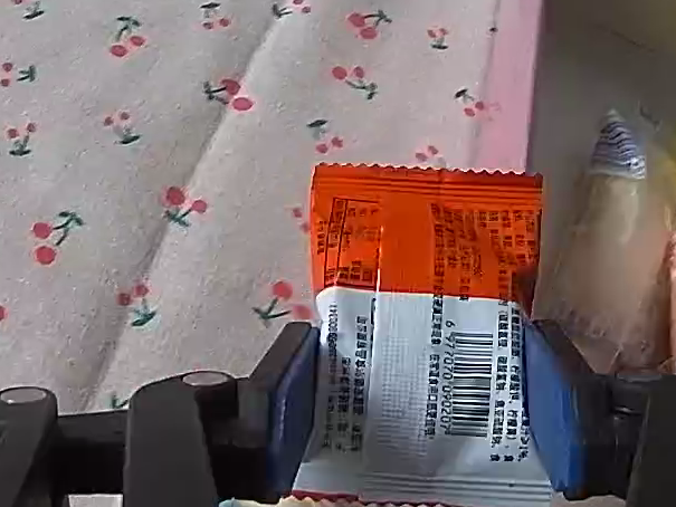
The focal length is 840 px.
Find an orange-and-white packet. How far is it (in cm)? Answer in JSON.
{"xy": [424, 265], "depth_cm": 14.5}
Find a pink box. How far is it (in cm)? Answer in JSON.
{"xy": [597, 28], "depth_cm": 36.0}
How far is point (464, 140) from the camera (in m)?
0.299
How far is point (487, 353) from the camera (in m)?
0.139
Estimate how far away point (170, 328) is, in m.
0.222
